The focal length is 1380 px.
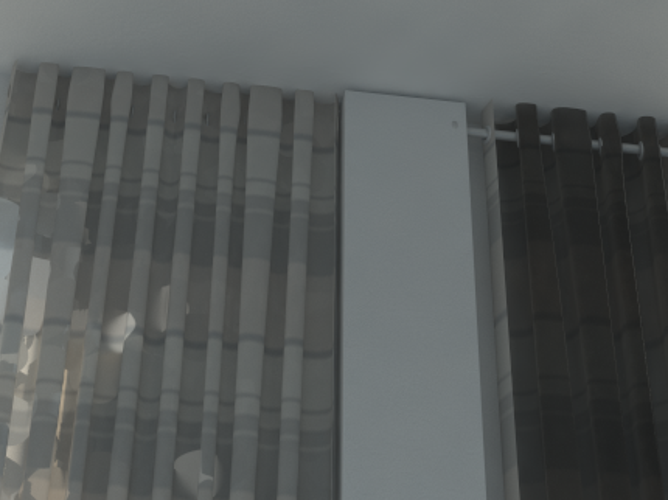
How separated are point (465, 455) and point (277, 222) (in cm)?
89

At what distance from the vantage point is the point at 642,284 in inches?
161

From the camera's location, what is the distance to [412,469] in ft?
11.7

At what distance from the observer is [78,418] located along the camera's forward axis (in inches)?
139

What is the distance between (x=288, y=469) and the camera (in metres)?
3.53

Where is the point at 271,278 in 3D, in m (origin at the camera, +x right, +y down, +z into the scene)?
(-0.18, 0.08, 3.89)

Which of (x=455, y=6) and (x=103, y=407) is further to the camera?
(x=455, y=6)

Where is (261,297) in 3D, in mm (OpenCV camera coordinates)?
(-198, 129, 3786)

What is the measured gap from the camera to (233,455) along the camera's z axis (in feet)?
11.6

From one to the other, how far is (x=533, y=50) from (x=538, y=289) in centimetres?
71

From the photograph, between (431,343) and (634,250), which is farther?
(634,250)

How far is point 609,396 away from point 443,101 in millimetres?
1047

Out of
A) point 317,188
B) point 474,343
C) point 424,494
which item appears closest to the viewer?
point 424,494

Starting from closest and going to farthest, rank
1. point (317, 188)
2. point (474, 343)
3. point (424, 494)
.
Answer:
point (424, 494)
point (474, 343)
point (317, 188)

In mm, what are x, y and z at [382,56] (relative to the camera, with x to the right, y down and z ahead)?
(145, -572, 4051)

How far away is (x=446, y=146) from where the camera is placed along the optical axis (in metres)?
4.12

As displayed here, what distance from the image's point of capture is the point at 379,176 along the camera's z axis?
13.2 feet

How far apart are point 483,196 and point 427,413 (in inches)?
32.7

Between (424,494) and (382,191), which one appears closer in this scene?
(424,494)

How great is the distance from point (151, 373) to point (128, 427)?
0.20 metres

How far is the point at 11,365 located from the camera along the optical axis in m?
3.56

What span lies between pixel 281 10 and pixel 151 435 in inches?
48.7

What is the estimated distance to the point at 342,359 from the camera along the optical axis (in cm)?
371
